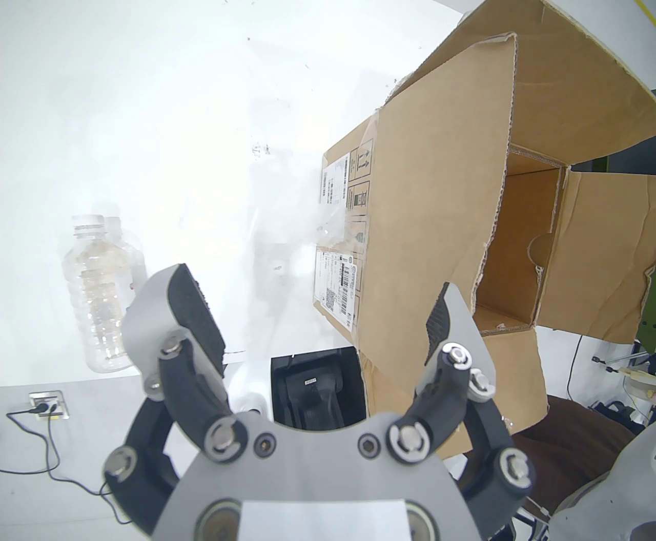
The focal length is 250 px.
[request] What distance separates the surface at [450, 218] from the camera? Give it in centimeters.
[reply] 14.0
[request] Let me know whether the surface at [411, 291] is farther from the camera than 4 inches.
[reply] Yep
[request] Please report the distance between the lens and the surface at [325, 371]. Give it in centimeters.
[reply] 88.0
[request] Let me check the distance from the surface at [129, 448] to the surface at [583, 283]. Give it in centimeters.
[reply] 45.7
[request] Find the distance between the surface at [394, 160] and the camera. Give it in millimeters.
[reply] 184
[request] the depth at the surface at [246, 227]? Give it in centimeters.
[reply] 34.8
